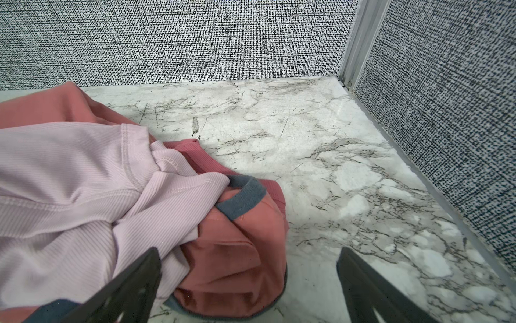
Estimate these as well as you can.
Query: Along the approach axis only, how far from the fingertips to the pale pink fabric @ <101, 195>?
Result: 52 millimetres.
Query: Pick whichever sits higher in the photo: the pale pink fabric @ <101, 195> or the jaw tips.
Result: The pale pink fabric @ <101, 195>.
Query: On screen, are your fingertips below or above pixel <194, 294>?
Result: Above.
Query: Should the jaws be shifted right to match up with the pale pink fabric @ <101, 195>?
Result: No.
